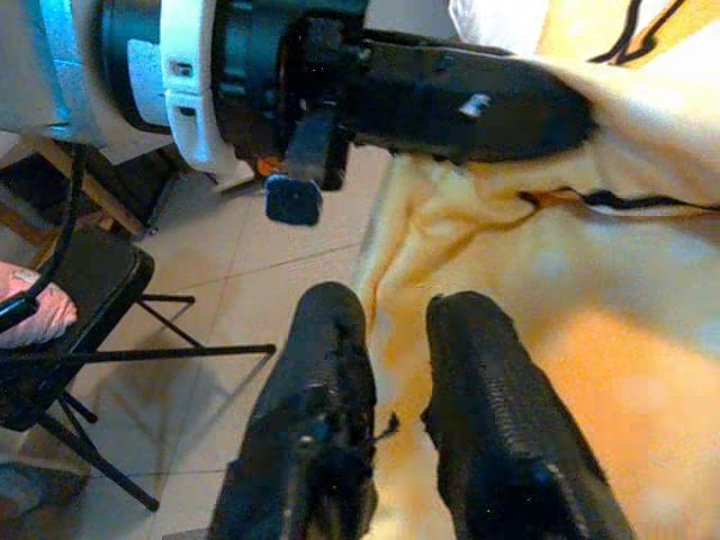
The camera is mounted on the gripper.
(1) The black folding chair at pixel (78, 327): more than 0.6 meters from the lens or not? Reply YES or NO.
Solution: YES
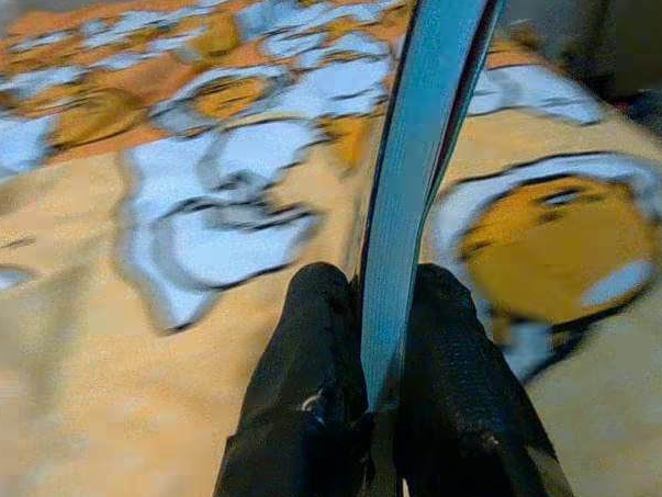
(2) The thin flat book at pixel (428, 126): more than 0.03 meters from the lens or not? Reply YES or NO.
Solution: YES
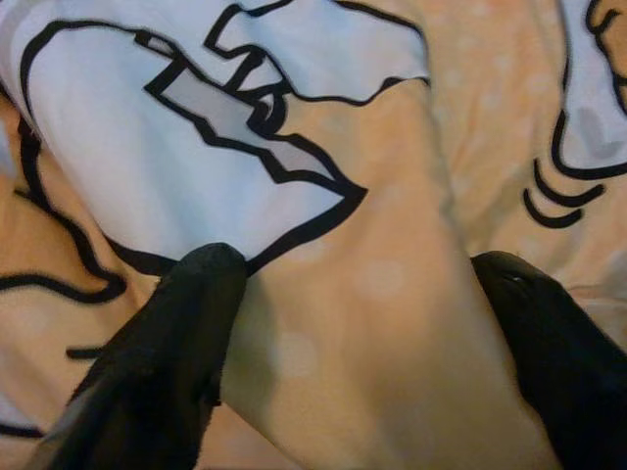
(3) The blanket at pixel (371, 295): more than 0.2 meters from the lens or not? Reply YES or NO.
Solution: NO
